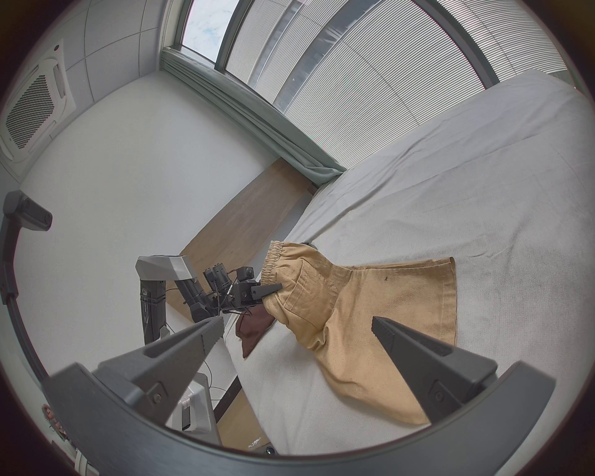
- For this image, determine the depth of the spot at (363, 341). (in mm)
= 228
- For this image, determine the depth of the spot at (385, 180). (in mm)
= 593
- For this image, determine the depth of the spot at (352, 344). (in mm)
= 241
